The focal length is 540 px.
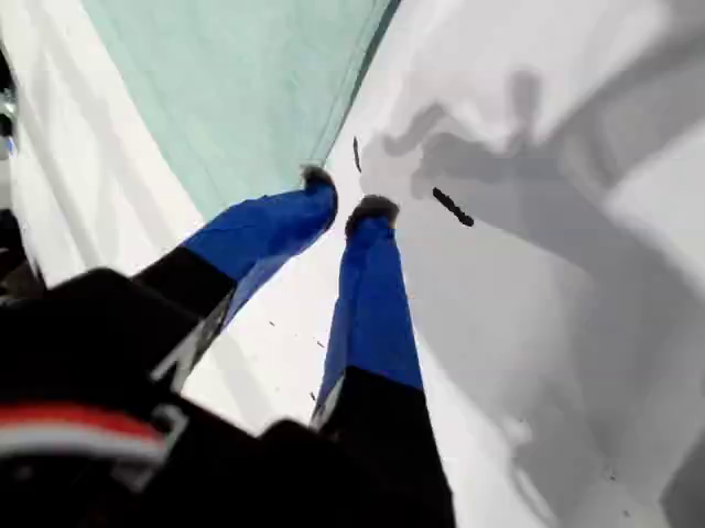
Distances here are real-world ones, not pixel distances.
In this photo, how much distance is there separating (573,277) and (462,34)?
61mm

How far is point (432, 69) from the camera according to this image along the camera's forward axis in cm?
13.4

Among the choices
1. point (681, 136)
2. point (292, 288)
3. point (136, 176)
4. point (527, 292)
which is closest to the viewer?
point (681, 136)

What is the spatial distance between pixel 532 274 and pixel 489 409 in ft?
0.150

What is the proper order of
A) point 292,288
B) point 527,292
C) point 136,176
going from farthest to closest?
point 136,176, point 292,288, point 527,292

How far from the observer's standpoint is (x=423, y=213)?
0.150 meters

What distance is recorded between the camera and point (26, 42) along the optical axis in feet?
1.125

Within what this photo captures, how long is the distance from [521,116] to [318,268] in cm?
9.2

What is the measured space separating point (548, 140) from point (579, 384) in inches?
2.31

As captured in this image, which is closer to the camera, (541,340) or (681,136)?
(681,136)

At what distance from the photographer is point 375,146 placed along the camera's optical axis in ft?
0.511

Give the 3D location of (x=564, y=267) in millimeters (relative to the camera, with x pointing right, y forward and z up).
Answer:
(49, 124, -1)

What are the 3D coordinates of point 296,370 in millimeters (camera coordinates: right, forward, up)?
(-22, 223, -44)

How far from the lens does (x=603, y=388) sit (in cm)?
12.7

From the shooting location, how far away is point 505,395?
0.149 m

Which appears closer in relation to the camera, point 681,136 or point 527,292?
point 681,136

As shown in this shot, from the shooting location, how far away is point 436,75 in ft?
0.436

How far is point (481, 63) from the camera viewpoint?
12.3cm

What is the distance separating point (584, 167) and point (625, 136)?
0.033 ft

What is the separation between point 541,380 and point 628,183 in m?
0.055

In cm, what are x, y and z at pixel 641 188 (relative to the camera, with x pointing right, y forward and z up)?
(5.7, 10.7, 1.5)

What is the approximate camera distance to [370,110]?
15.2cm

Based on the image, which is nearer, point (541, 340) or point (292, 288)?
point (541, 340)
